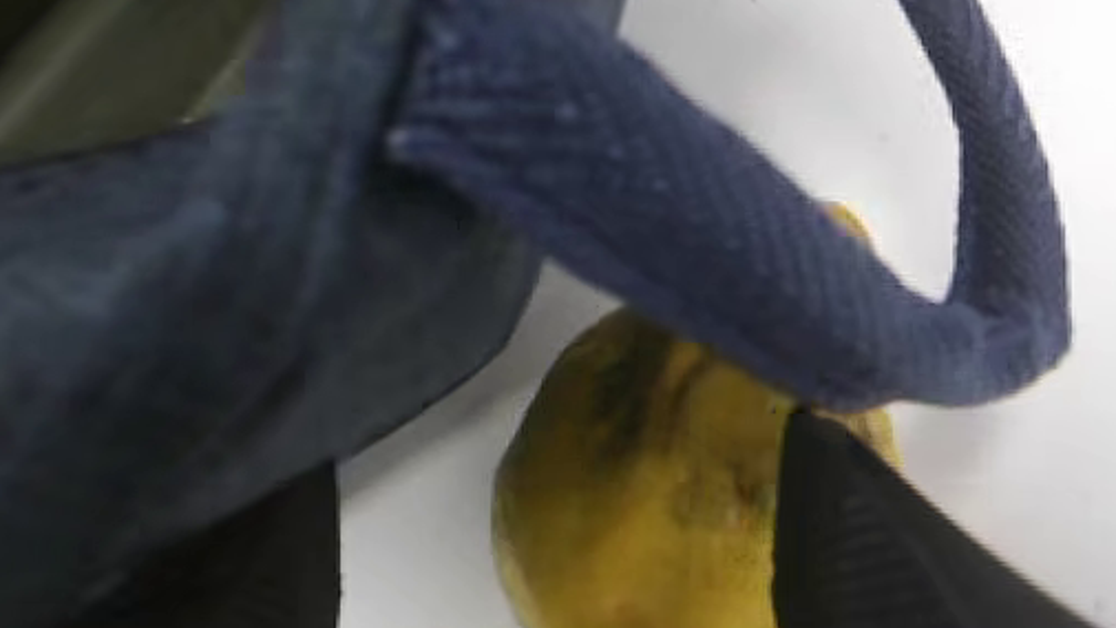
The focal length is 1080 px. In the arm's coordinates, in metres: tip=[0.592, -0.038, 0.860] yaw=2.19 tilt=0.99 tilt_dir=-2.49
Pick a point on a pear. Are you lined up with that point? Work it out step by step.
Pear: pixel (664, 540)
Where the gripper would land if lowered straight down: (570, 598)
Gap right in the image ≈ 0.013 m
Gap up in the image ≈ 0.005 m
Image right, in the arm's axes = (cos(yaw), sin(yaw)) = (cos(2.19), sin(2.19)) = (-0.580, 0.814)
Image up, in the arm's axes = (-sin(yaw), cos(yaw)) = (-0.814, -0.580)
Move = gap right * image right + gap up * image up = 0.013 * (-0.580, 0.814) + 0.005 * (-0.814, -0.580) = (-0.012, 0.008) m
Target = tip + move = (0.592, -0.038) + (-0.012, 0.008) = (0.580, -0.030) m
Length of the move = sqrt((-0.012)^2 + 0.008^2) = 0.014 m
Lined up (within 0.02 m)? 0.014 < 0.02, so yes
